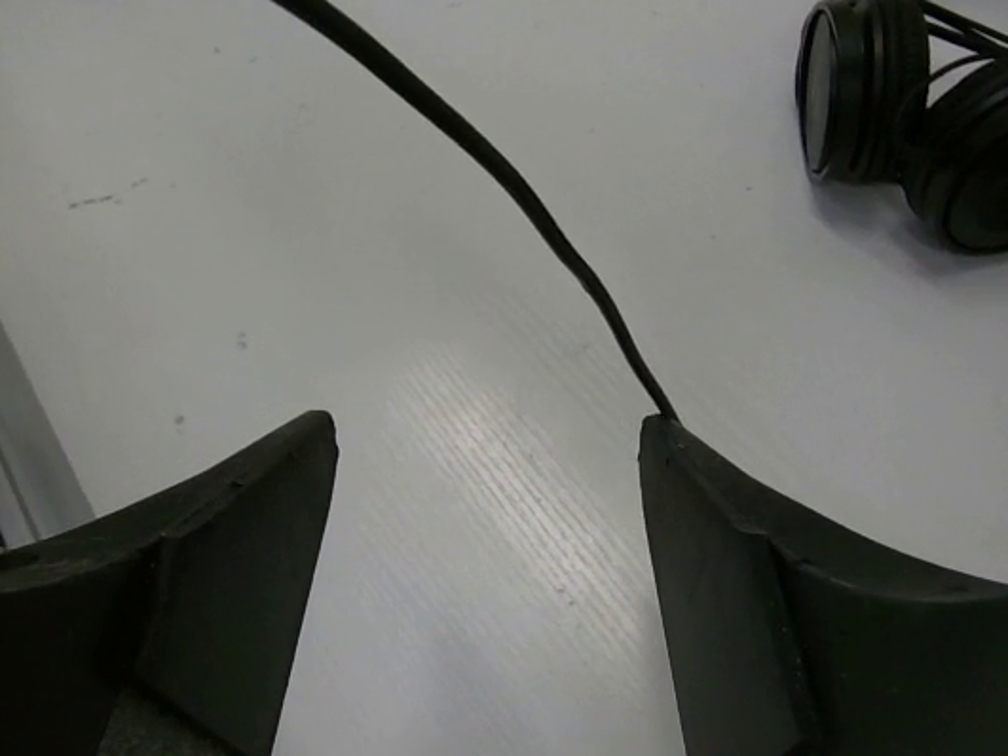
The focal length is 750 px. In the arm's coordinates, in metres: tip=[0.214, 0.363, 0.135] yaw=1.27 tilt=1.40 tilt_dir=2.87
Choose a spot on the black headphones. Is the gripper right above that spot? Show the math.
Black headphones: pixel (995, 166)
Spot straight below the gripper: (554, 569)
Offset right in the picture ≈ 0.152 m
Offset up in the picture ≈ 0.110 m
Picture right, in the arm's axes = (cos(yaw), sin(yaw)) = (cos(1.27), sin(1.27)) = (0.296, 0.955)
Picture up, in the arm's axes = (-sin(yaw), cos(yaw)) = (-0.955, 0.296)
Move = offset right × picture right + offset up × picture up = 0.152 × (0.296, 0.955) + 0.110 × (-0.955, 0.296) = (-0.060, 0.178) m
Goal = tip + move = (0.214, 0.363) + (-0.060, 0.178) = (0.154, 0.541) m
Length of the move = √((-0.060)² + 0.178²) = 0.188 m
Lined up (within 0.02 m)? 0.188 ≥ 0.02, so no
